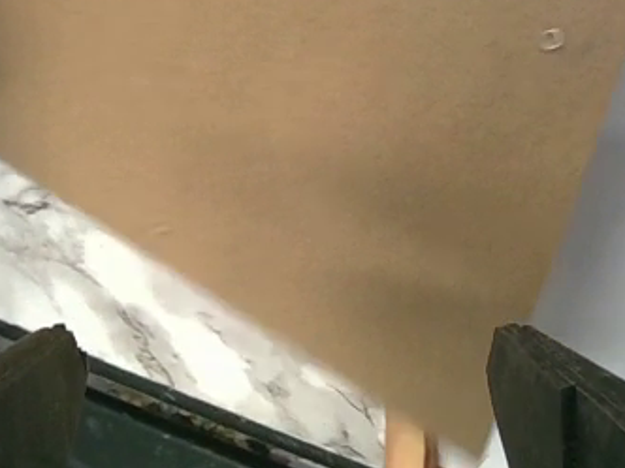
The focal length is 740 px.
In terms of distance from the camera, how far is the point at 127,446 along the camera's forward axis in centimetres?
35.2

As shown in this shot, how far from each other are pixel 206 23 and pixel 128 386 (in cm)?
18.5

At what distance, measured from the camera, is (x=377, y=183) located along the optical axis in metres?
0.201

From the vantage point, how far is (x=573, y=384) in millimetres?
106

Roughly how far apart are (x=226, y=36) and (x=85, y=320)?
0.170m

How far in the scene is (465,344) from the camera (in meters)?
0.205

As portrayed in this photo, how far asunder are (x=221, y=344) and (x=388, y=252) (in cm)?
10.9

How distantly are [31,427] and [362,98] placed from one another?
11.7 cm

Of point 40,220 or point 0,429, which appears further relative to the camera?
point 40,220

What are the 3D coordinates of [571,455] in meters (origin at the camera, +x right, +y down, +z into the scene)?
(0.037, 0.032, 0.105)

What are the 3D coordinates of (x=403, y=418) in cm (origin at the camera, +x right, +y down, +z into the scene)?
(2.9, 5.8, 23.2)

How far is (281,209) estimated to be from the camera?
22.6 centimetres

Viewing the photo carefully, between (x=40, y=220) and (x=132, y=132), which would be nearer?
(x=132, y=132)

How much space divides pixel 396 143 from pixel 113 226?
0.133 m

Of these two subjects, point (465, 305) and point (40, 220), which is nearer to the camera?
point (465, 305)

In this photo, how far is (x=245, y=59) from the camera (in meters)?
0.214

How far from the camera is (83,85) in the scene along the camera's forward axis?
10.21 inches

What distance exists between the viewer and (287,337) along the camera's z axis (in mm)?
248

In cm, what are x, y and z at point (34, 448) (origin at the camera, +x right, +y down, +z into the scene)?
(-4.6, 3.6, 12.2)

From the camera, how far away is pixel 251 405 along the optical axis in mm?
295

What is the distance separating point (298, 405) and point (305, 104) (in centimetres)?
12.6

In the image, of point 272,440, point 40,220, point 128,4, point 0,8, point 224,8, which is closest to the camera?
point 224,8

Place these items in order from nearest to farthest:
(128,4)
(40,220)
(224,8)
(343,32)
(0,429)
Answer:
(0,429) → (343,32) → (224,8) → (128,4) → (40,220)
